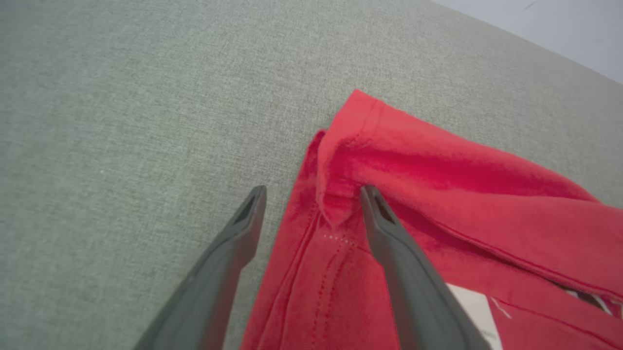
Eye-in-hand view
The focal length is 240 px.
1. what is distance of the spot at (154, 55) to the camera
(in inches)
5.5
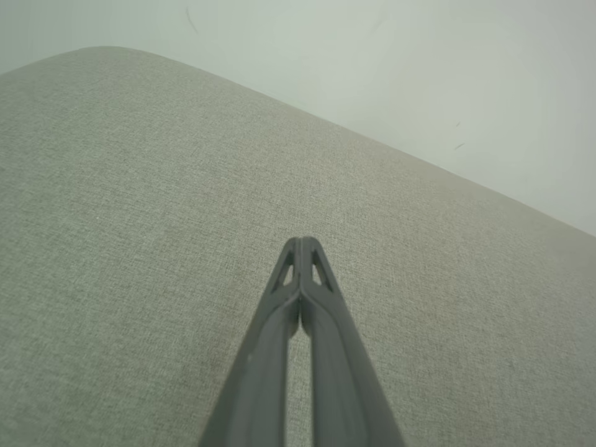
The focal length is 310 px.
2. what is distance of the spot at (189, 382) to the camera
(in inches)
5.8
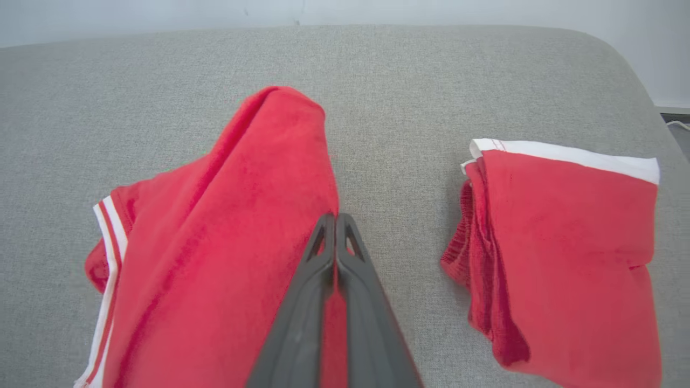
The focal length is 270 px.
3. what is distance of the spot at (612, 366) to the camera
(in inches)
5.8
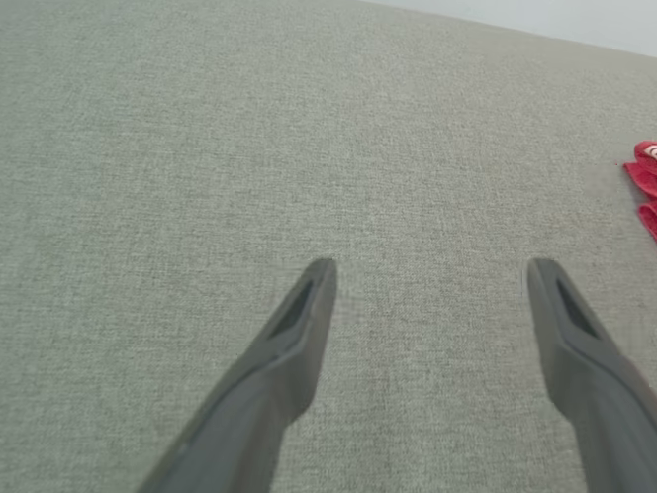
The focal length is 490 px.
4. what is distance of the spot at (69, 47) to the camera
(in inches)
11.5
